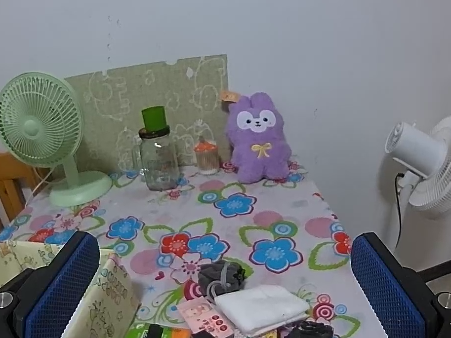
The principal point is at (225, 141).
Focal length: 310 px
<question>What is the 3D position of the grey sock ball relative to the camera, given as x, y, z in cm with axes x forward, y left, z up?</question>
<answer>(36.6, 0.3, -16.5)</answer>
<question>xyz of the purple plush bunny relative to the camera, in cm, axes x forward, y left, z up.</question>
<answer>(68.3, -8.1, 2.3)</answer>
